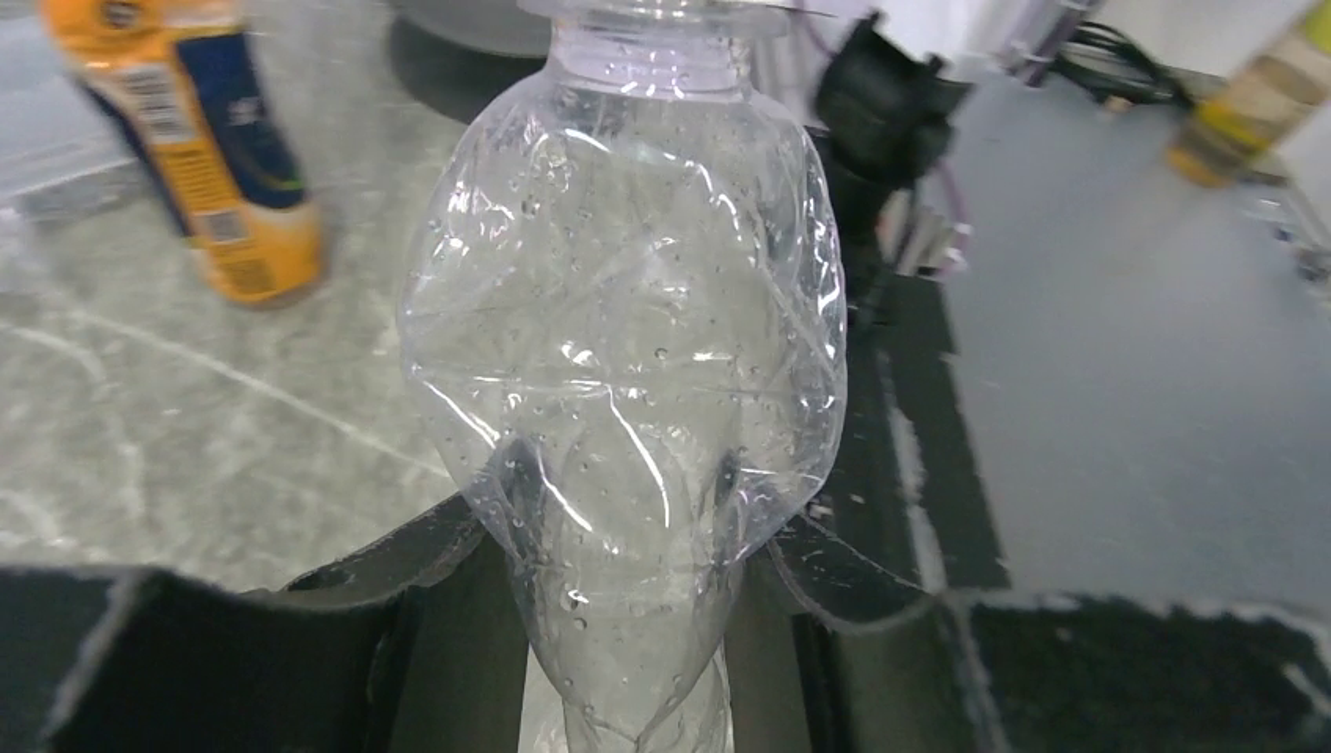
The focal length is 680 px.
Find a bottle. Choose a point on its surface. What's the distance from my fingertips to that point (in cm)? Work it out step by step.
Where the fingertips would meet: pixel (636, 460), depth ~ 14.9 cm
Bottle: pixel (1273, 94), depth ~ 59.5 cm
Ahead = object depth - fingertip depth = 59.5 - 14.9 = 44.6 cm
Right of the fingertips ~ 54.6 cm
Down from the fingertips ~ -27.1 cm
Total distance = sqrt(ahead**2 + right**2 + down**2) = sqrt(44.6**2 + 54.6**2 + (-27.1)**2) = 75.5 cm
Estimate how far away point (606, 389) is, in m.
0.082
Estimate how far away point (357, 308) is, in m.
0.407
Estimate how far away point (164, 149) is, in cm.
29.5
